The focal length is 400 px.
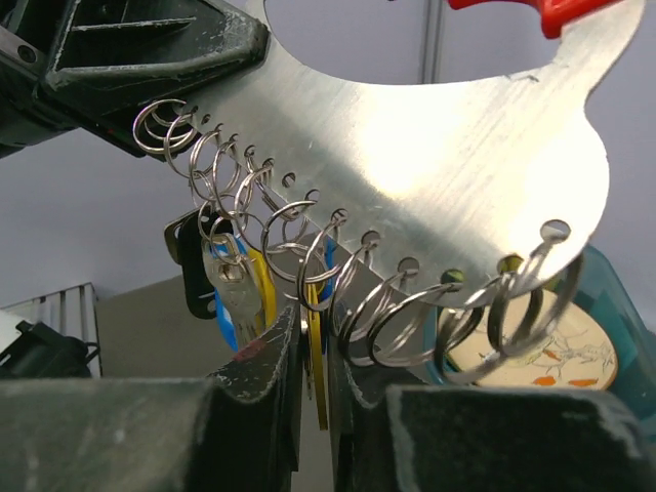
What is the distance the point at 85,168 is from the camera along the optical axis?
0.619 metres

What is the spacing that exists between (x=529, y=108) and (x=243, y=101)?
8.4 cm

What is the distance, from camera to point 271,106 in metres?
0.118

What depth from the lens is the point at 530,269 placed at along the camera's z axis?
7.0 cm

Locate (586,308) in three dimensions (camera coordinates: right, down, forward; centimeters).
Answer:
(37.6, 8.5, 57.8)

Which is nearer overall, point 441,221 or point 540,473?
point 540,473

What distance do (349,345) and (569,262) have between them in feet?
0.166

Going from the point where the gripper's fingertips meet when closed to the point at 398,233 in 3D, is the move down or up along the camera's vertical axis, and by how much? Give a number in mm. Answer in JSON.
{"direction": "up", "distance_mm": 24}

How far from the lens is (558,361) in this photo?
486 millimetres

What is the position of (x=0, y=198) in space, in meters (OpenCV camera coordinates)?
(-0.482, -0.075, 0.585)

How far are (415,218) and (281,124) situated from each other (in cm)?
5.1

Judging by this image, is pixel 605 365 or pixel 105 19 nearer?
pixel 105 19

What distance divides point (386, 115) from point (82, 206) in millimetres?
685

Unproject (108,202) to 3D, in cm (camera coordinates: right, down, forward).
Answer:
(-36.3, -7.7, 65.9)

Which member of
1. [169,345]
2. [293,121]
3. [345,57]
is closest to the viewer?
[293,121]

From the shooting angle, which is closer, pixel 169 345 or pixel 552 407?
pixel 552 407

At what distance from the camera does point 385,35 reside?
29.79 inches

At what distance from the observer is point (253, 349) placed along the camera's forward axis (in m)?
0.094

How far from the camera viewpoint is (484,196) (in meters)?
0.078

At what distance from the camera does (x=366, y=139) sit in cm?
9.6

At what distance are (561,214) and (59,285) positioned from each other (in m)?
0.799

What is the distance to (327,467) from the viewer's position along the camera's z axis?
0.428 metres

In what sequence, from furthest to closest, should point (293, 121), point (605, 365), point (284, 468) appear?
point (605, 365)
point (293, 121)
point (284, 468)

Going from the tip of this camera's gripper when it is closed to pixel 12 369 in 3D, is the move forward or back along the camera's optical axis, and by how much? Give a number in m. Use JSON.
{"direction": "forward", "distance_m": 0.219}

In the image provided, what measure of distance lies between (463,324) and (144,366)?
1.868 ft

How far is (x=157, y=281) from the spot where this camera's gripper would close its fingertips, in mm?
677

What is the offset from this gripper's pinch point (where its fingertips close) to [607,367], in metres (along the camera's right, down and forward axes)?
(0.327, 0.116, 0.310)
